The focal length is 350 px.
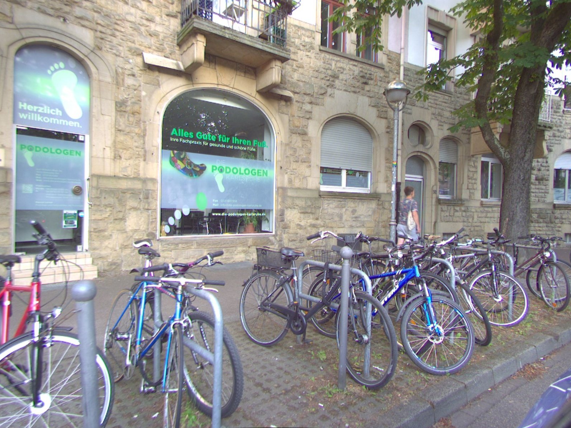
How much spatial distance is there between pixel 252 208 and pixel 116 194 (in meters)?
3.14

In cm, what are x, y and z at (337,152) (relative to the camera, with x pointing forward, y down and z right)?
(976, -162, 141)

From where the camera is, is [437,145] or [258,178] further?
[437,145]

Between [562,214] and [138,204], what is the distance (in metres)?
14.9

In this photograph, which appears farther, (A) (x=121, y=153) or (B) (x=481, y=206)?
(B) (x=481, y=206)

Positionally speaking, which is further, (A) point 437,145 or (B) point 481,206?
(B) point 481,206

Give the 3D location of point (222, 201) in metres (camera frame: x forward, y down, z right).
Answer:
(7.68, -0.26, -1.38)

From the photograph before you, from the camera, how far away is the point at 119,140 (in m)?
6.31

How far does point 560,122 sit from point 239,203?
42.6 ft

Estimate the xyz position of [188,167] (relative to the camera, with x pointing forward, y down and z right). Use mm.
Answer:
(7213, -911, -1989)

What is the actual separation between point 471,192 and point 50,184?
1222cm

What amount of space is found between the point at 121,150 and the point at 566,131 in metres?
15.5

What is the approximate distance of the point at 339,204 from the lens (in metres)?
9.49

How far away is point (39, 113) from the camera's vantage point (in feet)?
18.4

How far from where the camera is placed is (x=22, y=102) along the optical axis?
18.0 ft

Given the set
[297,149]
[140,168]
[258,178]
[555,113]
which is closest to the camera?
[140,168]

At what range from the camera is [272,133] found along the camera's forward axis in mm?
8609

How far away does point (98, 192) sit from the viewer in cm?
606

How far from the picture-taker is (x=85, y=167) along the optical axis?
20.1ft

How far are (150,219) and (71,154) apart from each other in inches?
66.7

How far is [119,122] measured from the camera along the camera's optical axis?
6.32 meters

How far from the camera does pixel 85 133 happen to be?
6.16 meters

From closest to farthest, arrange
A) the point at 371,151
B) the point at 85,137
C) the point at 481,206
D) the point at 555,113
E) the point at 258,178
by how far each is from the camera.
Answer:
the point at 85,137 → the point at 258,178 → the point at 371,151 → the point at 481,206 → the point at 555,113
